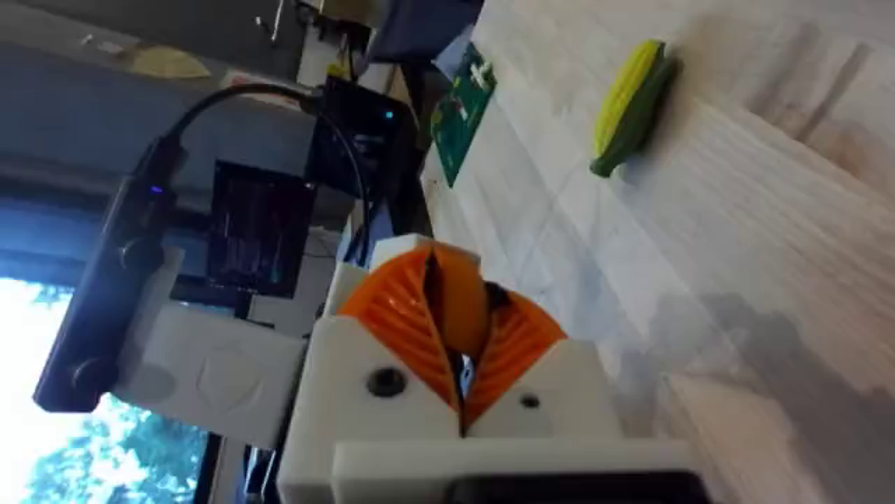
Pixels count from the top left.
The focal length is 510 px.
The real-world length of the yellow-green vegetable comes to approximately 4 inches.
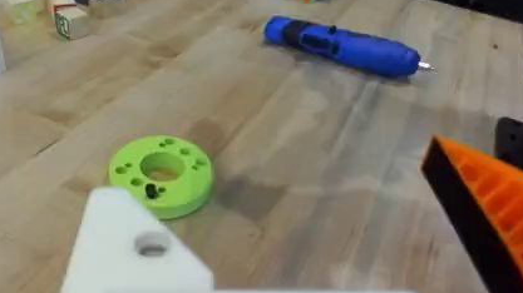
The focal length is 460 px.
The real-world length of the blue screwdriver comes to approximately 9 inches.
